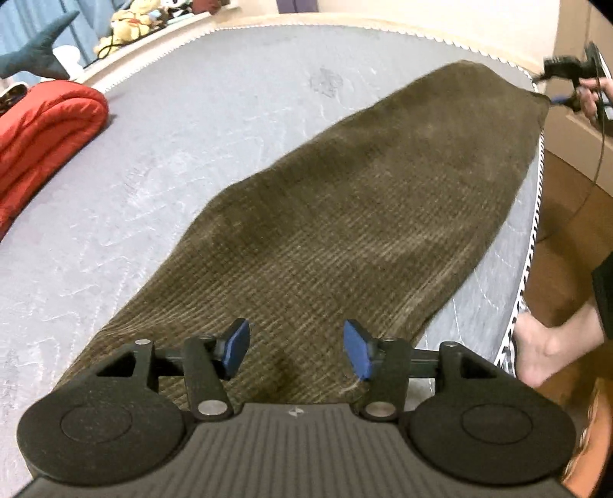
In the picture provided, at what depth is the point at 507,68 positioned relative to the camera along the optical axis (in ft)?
1.61

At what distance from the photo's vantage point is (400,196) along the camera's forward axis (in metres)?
0.28

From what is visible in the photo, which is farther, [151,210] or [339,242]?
[151,210]

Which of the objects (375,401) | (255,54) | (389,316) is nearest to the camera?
(375,401)

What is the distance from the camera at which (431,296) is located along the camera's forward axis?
0.21m

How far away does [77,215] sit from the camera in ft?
1.32

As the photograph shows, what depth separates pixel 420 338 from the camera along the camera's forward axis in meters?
0.21

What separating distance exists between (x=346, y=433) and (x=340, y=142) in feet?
1.04

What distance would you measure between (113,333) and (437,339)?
0.931ft

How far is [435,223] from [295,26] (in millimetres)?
1088

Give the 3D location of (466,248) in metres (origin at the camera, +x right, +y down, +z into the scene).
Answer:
(0.157, -0.007, 0.234)

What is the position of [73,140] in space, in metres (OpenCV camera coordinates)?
(-0.605, -0.313, 0.547)

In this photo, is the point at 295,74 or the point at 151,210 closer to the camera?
the point at 151,210

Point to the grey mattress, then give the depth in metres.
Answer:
[172, 145], 0.450 metres

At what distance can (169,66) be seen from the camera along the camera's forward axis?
33.04 inches

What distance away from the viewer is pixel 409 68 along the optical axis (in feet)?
1.66

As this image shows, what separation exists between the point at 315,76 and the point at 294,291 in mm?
504

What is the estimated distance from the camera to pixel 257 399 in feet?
0.62

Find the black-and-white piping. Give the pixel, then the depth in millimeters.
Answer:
(530, 238), 243 millimeters
